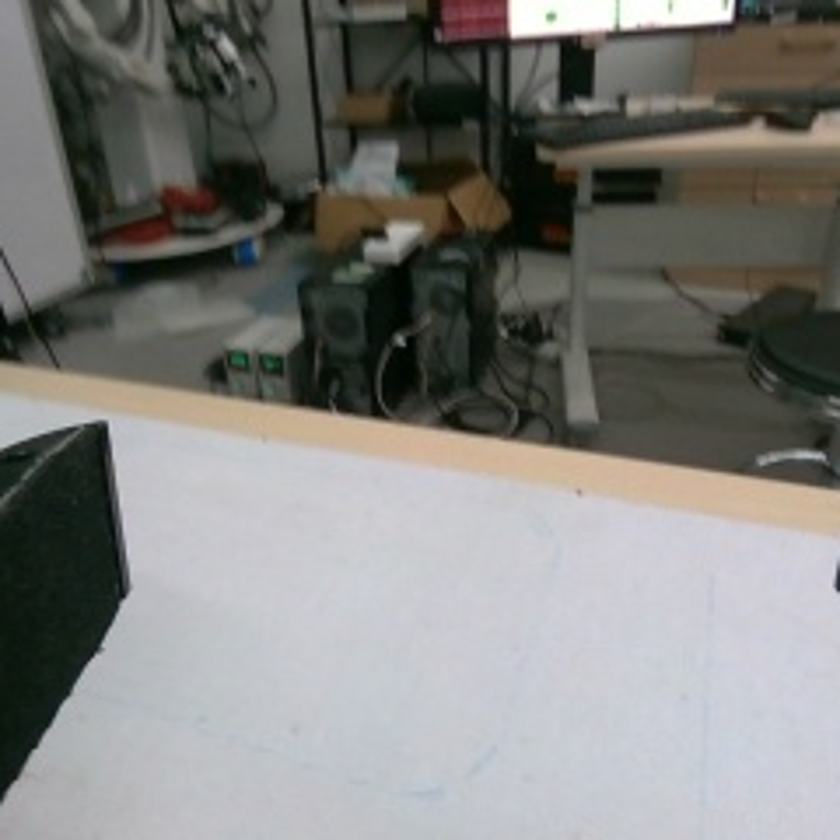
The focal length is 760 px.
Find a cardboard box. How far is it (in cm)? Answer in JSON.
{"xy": [456, 204], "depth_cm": 263.9}
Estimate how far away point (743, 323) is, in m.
2.18
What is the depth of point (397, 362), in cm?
187.5
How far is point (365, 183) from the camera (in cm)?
276.0
